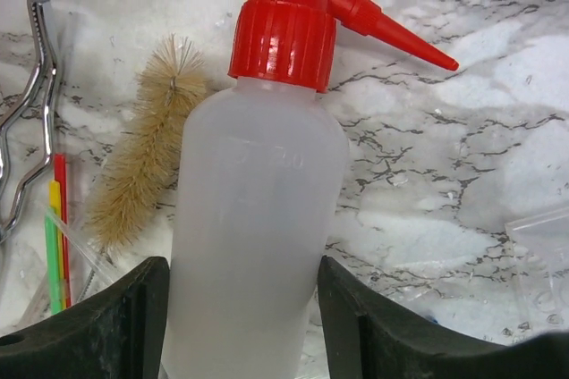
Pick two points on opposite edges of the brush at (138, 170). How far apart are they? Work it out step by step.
Physical size ≈ 10.5 cm
Endpoints: (106, 251), (190, 42)
Apparent size = √((190 − 106)² + (251 − 42)²) = 225 px
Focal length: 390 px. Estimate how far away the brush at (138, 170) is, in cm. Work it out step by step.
Depth = focal length × physical size ÷ apparent size = 390 × 10.5 ÷ 225 = 18.2 cm
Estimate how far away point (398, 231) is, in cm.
16.9
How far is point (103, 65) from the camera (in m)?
0.171
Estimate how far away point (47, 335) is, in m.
0.076
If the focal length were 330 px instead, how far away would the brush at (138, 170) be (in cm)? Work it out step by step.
Depth = focal length × physical size ÷ apparent size = 330 × 10.5 ÷ 225 = 15.4 cm
